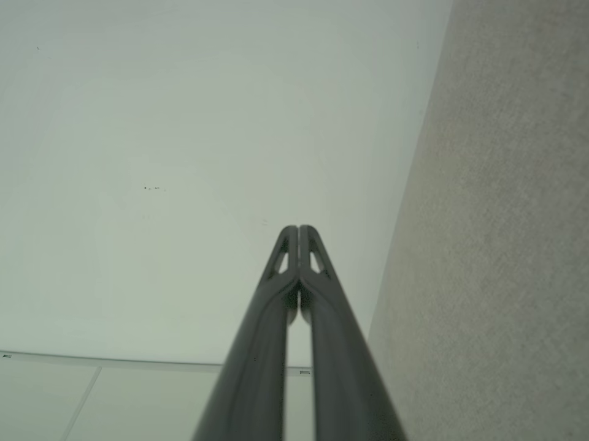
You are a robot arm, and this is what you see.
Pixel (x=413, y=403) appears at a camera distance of 35 cm.
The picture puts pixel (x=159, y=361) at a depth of 103 cm.
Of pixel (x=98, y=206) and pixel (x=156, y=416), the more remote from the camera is pixel (x=156, y=416).
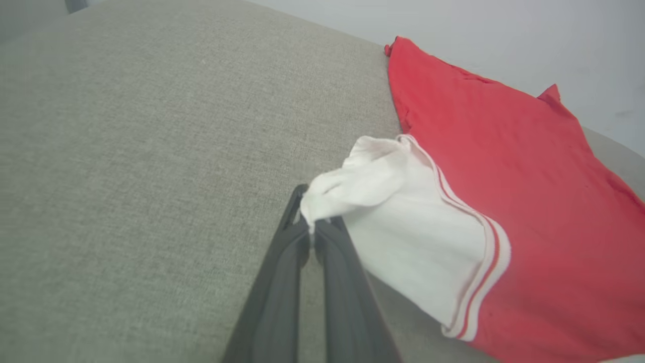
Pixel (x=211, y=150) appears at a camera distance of 18 cm.
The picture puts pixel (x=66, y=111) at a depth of 18 cm.
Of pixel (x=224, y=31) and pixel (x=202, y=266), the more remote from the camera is pixel (x=224, y=31).
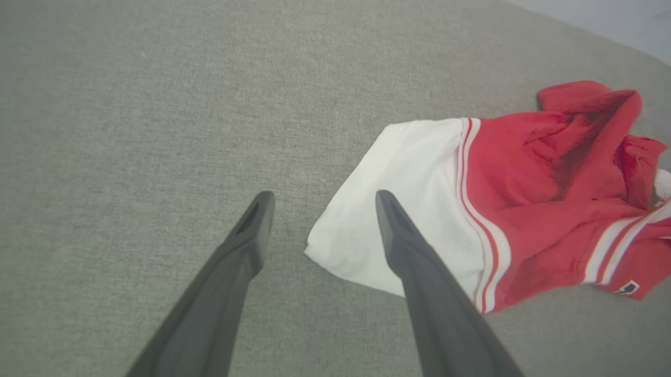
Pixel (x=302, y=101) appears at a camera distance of 20 cm.
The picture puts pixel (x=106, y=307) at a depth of 14 cm.
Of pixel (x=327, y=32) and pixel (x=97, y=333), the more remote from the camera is pixel (x=327, y=32).
